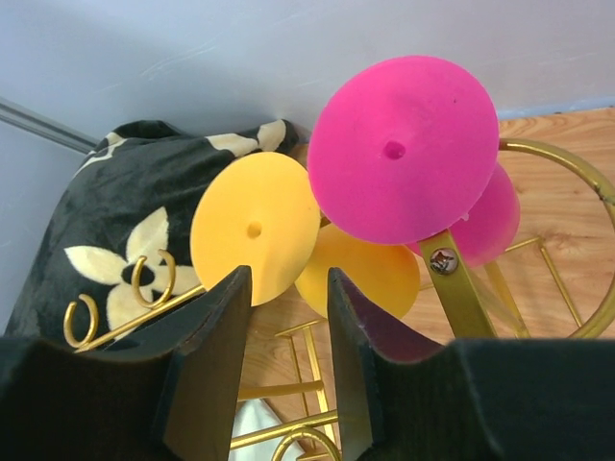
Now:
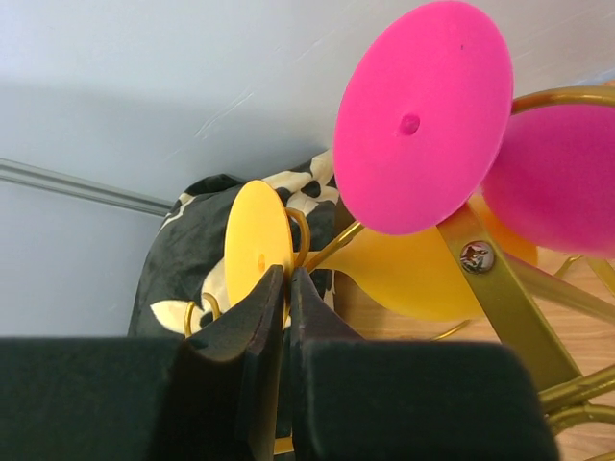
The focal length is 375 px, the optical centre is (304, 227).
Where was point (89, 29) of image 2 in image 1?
out of view
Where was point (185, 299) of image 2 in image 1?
[108, 247]
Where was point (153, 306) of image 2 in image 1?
[68, 250]
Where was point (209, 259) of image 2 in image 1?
[141, 210]
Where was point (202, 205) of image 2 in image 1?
[137, 150]
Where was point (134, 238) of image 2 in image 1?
[42, 170]
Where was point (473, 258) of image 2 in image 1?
[440, 262]
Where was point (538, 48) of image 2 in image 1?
[484, 75]
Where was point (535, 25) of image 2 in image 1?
[487, 55]
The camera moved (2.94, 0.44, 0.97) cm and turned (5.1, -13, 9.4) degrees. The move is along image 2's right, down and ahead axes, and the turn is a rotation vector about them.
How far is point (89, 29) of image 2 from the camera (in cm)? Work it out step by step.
In image 1: out of view, so can't triangulate
Depth by eye ≈ 34.4 cm
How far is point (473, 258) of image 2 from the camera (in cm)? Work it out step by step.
In image 1: (440, 262)
Lens distortion: small
Corrected for the turn = (440, 262) rotated by (-5.1, 13, -9.4) degrees = (556, 269)
Shift in x = 556 - 473 = 83 px
Pixels from centre = 556 - 304 = 252 px
Depth = (focal length × move right - pixels from centre × move ahead) / shift = (375 × 2.94 - 252 × 0.97) / 83 = (1102.5 - 244.44) / 83 = 858.06 / 83 = 10.3 cm
